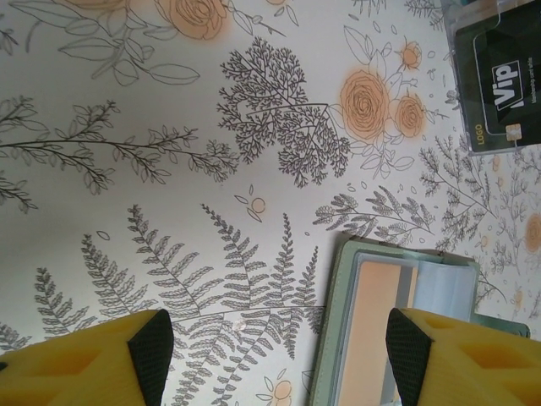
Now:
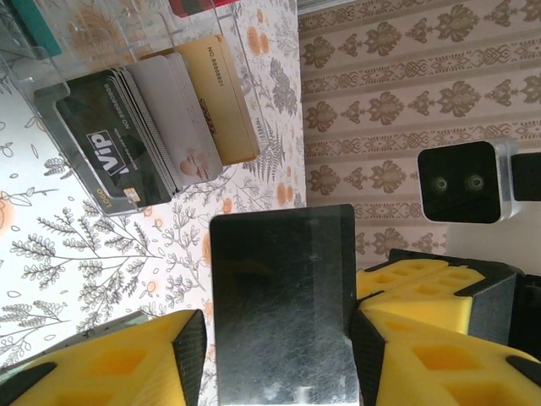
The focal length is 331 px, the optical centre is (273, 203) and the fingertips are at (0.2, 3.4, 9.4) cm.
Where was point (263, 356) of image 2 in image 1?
out of view
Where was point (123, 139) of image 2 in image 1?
[534, 69]
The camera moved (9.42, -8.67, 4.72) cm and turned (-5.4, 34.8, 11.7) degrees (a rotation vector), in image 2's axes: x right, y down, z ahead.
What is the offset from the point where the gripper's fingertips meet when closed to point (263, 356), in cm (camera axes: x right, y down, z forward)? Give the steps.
In image 1: out of view, so can't triangulate
Estimated depth: about 9.4 cm
Right of the camera = (x - centre x) * depth / focal length = (263 - 273) * 9.4 / 331 = -0.3 cm
Down from the camera = (y - centre y) * depth / focal length = (356 - 203) * 9.4 / 331 = 4.3 cm
Offset = (right, down, depth) - fingertips = (-0.3, 4.3, 9.4) - (0.2, 3.4, 9.4) = (-0.5, 0.9, 0.0) cm
If I closed now, would that point be between the fingertips? yes
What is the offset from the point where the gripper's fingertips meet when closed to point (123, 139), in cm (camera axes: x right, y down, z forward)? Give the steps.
In image 1: (534, 69)
Lens distortion: small
Corrected for the turn = (534, 69) rotated by (5.4, -34.8, -11.7) degrees = (271, 39)
Disparity in x = 271 - 123 = 148 px
Pixels from centre = 271 - 273 = -2 px
Depth = (focal length * move right - pixels from centre * move ahead) / disparity = (331 * 9.42 - (-2) * 4.72) / 148 = (3118.02 - (-9.44)) / 148 = 3127.46 / 148 = 21.1 cm
Right of the camera = (x - centre x) * depth / focal length = (123 - 273) * 21.1 / 331 = -9.6 cm
Down from the camera = (y - centre y) * depth / focal length = (139 - 203) * 21.1 / 331 = -4.1 cm
Offset = (right, down, depth) - fingertips = (-9.6, -4.1, 21.1) - (0.2, 3.4, 9.4) = (-9.8, -7.5, 11.7) cm
If I closed now, would that point be between the fingertips? no
